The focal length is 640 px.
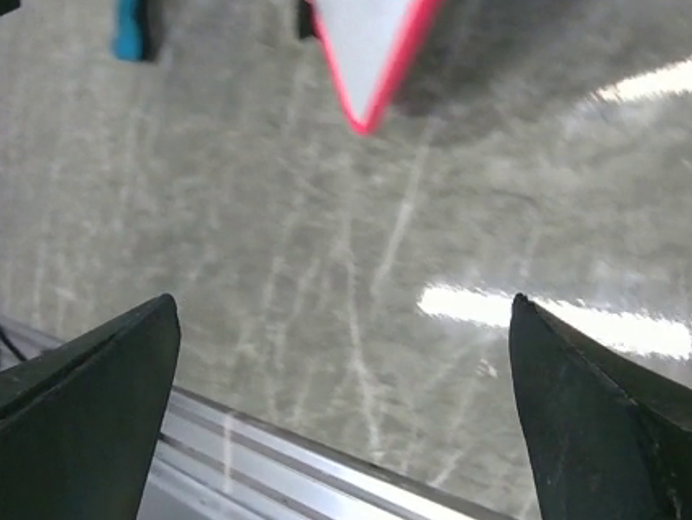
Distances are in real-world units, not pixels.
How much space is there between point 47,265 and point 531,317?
25.46 inches

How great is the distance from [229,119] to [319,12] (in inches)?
5.20

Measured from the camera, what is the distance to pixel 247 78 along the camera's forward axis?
0.428 metres

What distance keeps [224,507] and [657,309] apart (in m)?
0.358

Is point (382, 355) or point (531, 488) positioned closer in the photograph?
point (531, 488)

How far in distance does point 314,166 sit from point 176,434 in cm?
27.1

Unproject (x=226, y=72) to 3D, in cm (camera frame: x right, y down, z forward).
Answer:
(-8.3, -13.1, 44.2)

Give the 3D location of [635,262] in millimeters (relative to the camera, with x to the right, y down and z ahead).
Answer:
(124, 1, 269)

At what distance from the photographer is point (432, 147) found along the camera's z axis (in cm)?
33.3

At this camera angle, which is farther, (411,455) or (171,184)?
(171,184)

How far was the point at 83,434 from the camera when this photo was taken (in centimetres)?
10.4

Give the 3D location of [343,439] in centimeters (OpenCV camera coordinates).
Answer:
(-0.1, 11.1, 40.1)

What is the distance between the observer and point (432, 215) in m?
0.338

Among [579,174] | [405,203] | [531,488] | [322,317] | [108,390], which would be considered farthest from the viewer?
[322,317]

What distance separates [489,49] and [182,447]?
0.392 m

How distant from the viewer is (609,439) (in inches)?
3.60

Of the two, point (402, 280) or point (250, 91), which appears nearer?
point (402, 280)

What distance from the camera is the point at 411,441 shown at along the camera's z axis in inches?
14.34

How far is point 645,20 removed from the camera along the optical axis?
0.837 ft

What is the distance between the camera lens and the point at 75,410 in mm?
101

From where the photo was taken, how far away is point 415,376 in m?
0.357

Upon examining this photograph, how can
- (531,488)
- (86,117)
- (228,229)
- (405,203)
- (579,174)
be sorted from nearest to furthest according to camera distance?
(579,174)
(531,488)
(405,203)
(228,229)
(86,117)

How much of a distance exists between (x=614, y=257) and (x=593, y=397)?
195 mm
